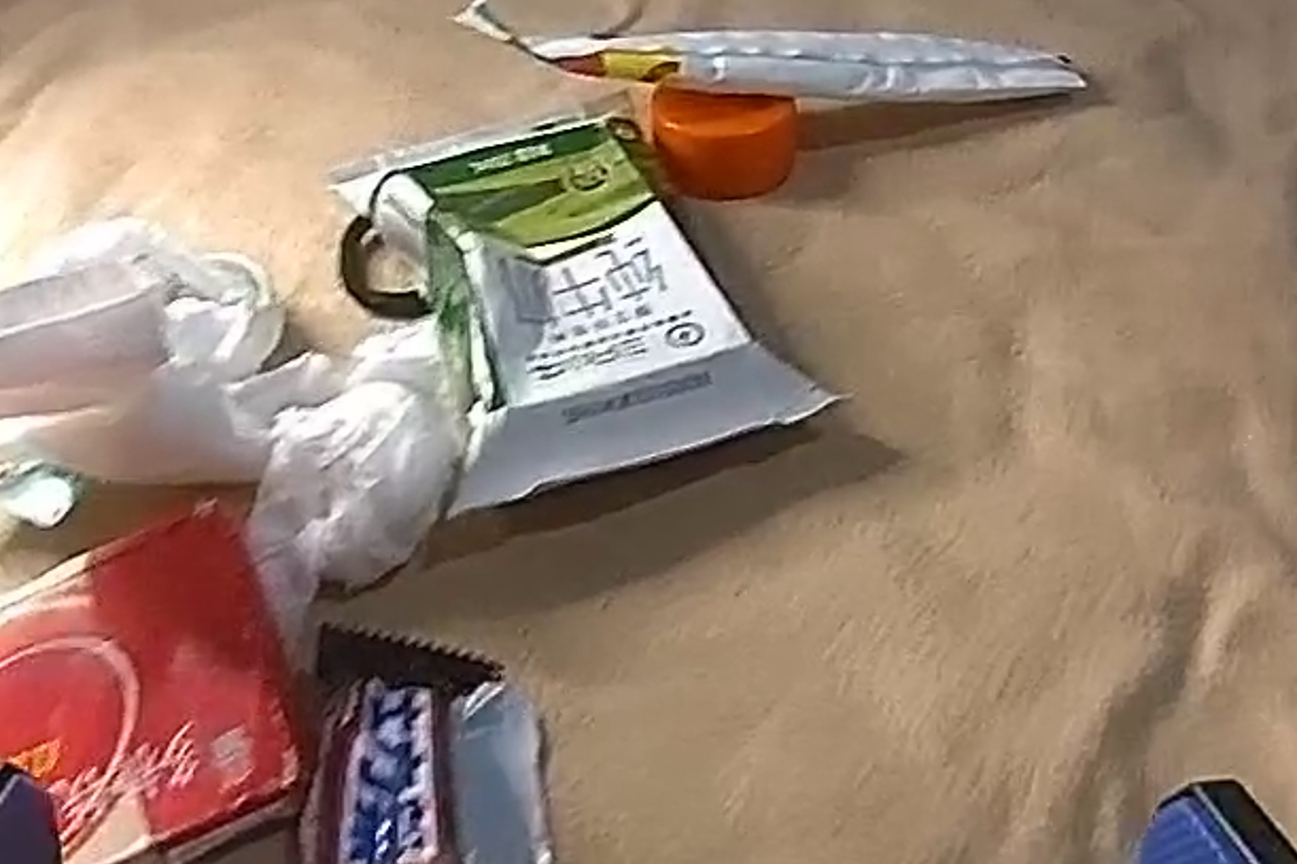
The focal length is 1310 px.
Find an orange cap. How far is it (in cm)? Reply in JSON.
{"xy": [724, 147], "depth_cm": 38.6}
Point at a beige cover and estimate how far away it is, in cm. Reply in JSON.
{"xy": [1196, 461], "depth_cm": 30.5}
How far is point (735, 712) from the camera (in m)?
0.28
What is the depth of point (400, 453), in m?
0.30
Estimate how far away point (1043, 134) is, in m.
0.40
